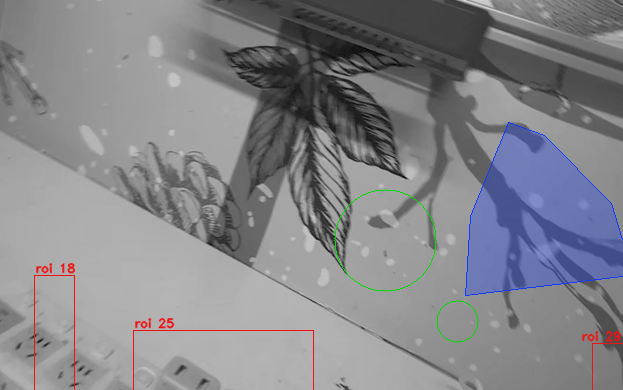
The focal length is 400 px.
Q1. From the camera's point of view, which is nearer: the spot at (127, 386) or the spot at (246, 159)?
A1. spot at (127, 386)

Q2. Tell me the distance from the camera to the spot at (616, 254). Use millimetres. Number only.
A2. 568

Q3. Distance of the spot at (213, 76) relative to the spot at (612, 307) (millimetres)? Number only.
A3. 630

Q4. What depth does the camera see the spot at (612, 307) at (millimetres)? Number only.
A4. 578

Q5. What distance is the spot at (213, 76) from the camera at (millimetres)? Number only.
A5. 638

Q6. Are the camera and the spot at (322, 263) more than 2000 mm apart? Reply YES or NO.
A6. NO

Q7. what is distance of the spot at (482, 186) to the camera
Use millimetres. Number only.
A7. 590

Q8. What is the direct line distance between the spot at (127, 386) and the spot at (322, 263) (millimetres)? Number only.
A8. 386

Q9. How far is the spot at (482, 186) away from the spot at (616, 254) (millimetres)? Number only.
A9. 170

